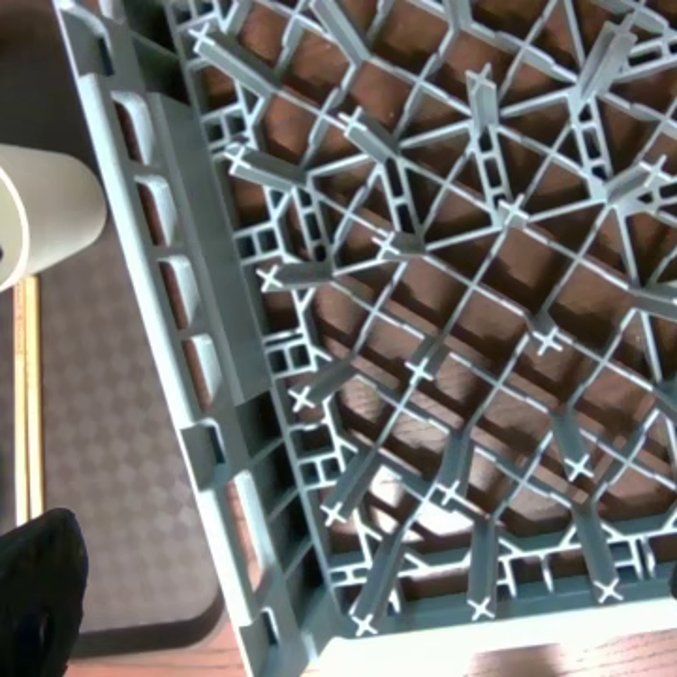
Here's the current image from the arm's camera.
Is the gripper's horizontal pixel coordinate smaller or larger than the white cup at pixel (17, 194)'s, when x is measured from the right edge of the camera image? smaller
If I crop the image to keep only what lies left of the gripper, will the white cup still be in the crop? yes
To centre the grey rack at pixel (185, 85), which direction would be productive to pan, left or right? left
